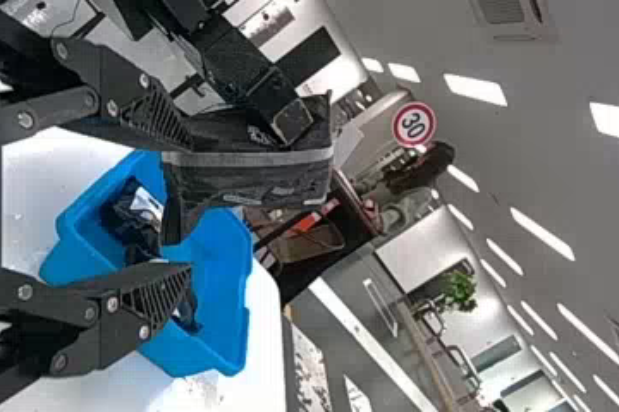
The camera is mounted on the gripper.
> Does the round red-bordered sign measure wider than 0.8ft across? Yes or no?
Yes
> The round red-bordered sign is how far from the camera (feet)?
11.7ft
